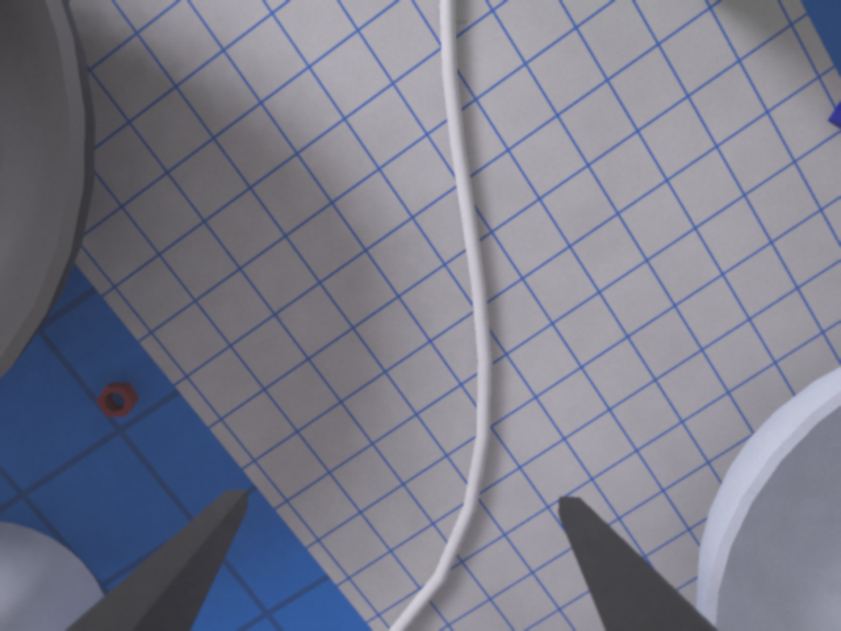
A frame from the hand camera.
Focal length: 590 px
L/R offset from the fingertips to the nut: 9.3 centimetres left
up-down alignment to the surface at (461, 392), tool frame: 0.1 centimetres up
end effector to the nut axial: 7.0 centimetres
